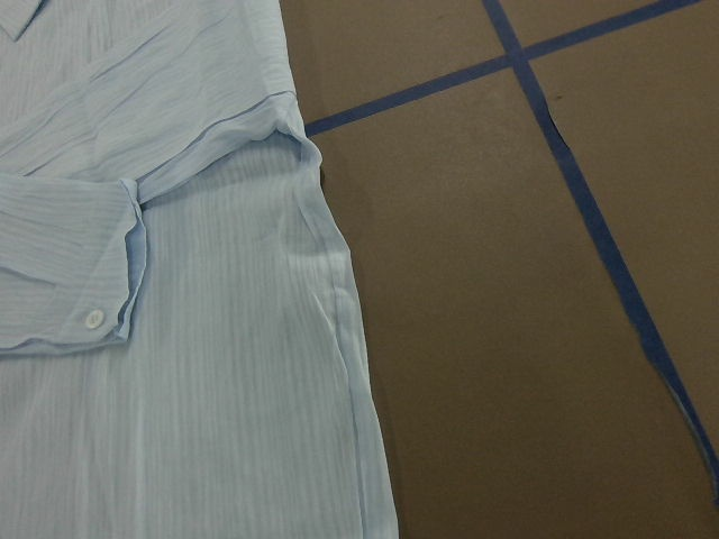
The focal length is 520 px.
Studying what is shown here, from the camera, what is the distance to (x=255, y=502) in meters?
0.258

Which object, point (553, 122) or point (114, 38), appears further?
point (114, 38)

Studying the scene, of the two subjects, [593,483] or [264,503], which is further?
[264,503]

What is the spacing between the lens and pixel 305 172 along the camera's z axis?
0.321m

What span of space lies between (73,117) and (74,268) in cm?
12.9

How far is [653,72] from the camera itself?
296 millimetres

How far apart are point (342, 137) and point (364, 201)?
0.049 metres

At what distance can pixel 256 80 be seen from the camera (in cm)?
35.8

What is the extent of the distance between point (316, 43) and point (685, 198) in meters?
0.250

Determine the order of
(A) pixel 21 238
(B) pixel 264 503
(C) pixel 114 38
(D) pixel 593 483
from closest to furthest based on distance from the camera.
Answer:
(D) pixel 593 483 < (B) pixel 264 503 < (A) pixel 21 238 < (C) pixel 114 38

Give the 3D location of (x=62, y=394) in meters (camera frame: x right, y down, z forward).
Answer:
(-0.174, 0.074, 0.302)

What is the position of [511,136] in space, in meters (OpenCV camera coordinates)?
(0.087, -0.076, 0.301)

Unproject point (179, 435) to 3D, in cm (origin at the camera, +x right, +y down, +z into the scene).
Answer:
(-9.7, 9.0, 27.8)

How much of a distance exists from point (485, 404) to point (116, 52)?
373 mm

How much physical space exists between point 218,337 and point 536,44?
26.0cm

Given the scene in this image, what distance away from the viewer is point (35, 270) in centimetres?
33.6

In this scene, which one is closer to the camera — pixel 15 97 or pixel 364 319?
pixel 364 319

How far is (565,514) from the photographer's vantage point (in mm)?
229

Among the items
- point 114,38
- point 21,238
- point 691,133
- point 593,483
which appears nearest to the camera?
point 593,483

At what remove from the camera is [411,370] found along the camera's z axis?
0.266m

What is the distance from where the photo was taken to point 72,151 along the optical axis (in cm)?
37.3

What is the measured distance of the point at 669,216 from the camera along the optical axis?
10.44 inches

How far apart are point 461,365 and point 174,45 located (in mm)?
316
